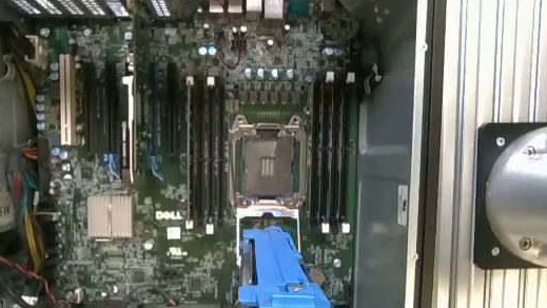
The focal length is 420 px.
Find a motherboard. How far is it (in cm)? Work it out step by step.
Pixel: (198, 130)
Edges: (197, 18), (197, 302)
Size in the image = 302 - 18 = 284 px
Physical size ≈ 29.0 cm
Depth = focal length · physical size / size in the image = 420 · 29.0 / 284 = 42.9 cm
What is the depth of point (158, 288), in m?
0.432
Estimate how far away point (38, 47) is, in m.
0.392
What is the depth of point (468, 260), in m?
0.474
